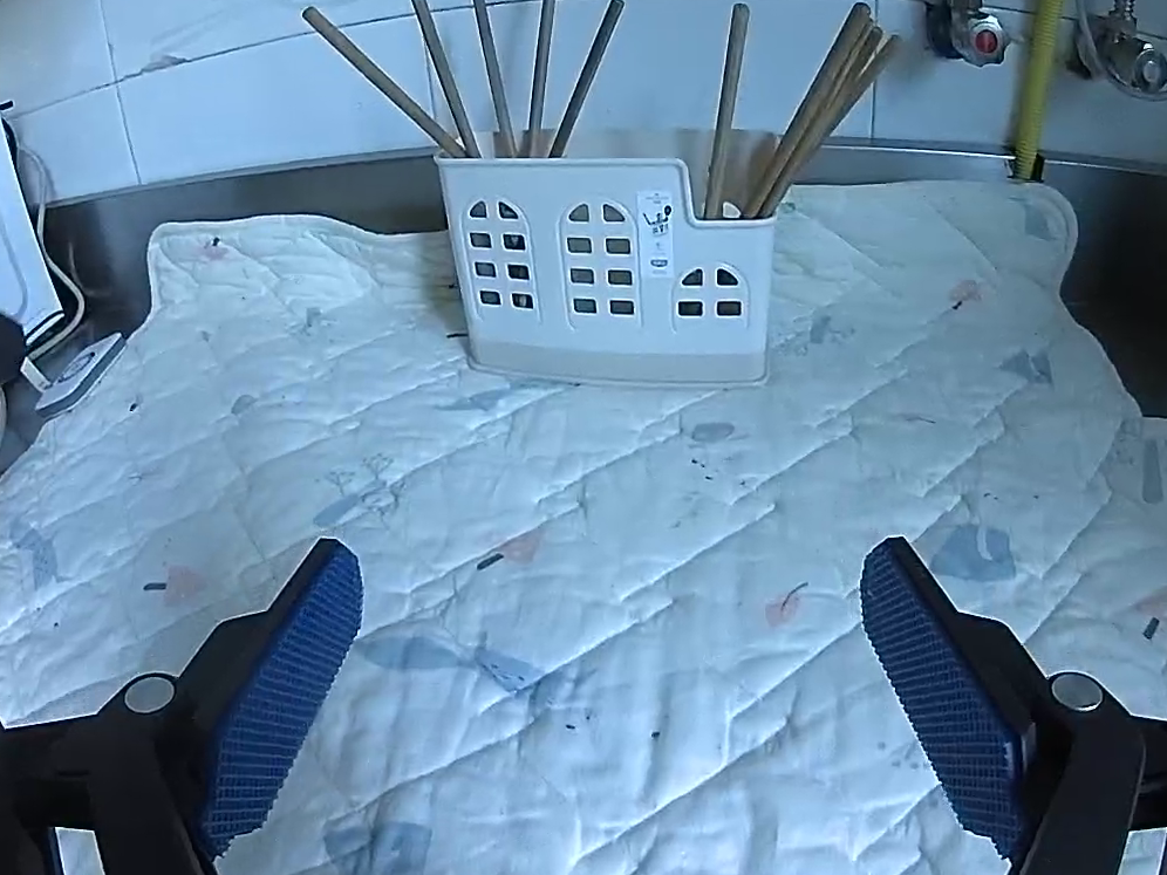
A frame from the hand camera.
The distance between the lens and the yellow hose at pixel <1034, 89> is 437 millimeters.
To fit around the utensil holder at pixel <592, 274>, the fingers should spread 189 millimeters.
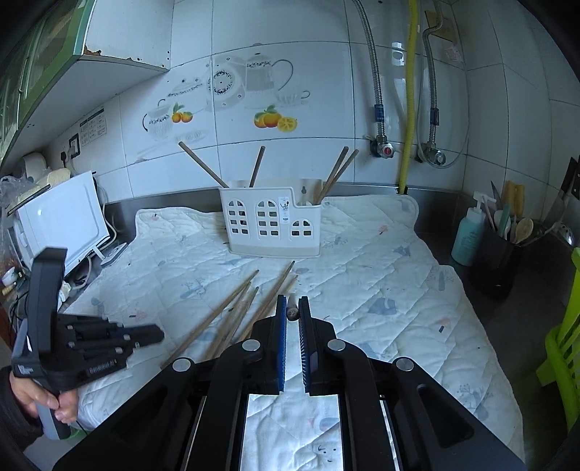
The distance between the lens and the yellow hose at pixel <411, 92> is 340 millimeters.
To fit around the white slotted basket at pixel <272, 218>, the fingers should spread 189 millimeters.
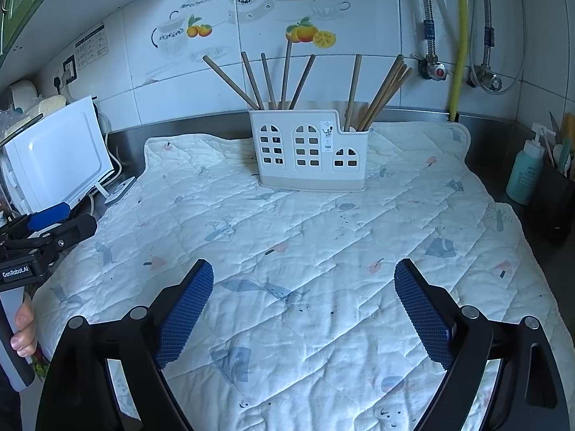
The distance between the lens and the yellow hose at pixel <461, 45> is 359 millimeters.
